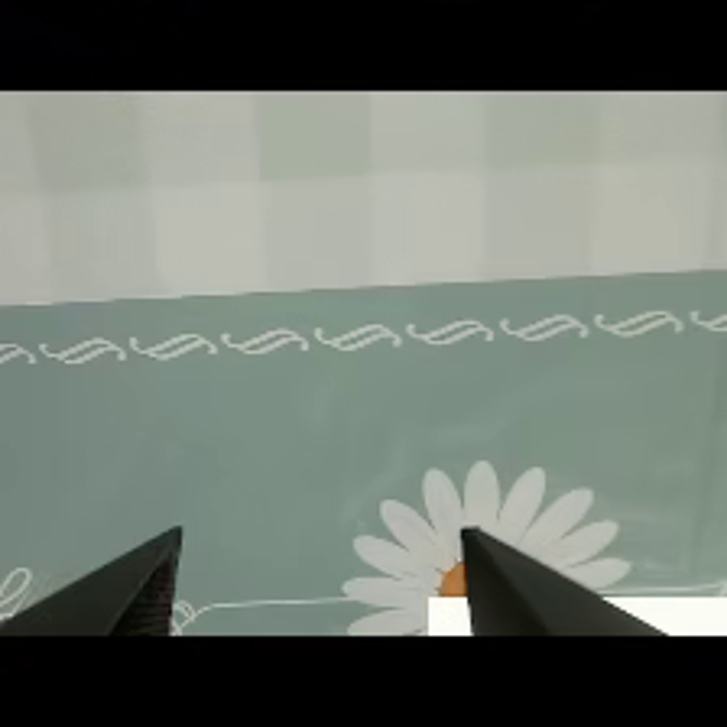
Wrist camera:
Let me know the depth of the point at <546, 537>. ~31.3 centimeters.
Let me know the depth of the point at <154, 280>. ~28.0 centimeters.
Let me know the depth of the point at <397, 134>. ~26.3 centimeters.
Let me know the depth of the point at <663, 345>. ~28.6 centimeters.
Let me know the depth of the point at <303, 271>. ~27.9 centimeters.
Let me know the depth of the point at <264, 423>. ~29.8 centimeters.
